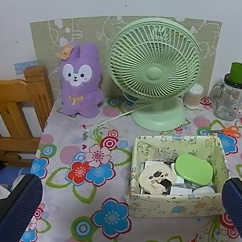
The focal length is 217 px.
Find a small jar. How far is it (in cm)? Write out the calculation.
Pixel: (194, 96)
Endpoints: (188, 109), (197, 84)
Size in the image = √((197 - 188)² + (109 - 84)²) = 27 px
Physical size ≈ 8.8 cm
Depth = focal length · physical size / size in the image = 217 · 8.8 / 27 = 70.7 cm
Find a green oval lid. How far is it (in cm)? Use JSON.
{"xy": [194, 168], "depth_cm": 45.5}
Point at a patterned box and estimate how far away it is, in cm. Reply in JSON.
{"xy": [178, 206], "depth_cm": 37.2}
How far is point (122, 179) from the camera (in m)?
0.496
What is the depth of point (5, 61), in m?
0.639
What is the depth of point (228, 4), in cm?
55.6
